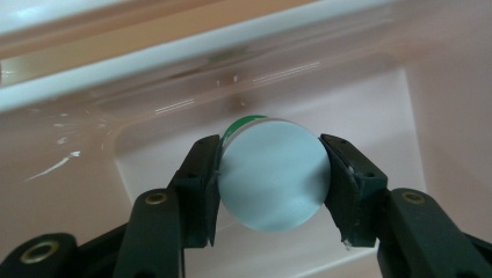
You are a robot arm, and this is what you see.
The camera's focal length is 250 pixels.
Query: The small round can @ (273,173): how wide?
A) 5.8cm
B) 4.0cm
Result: B)
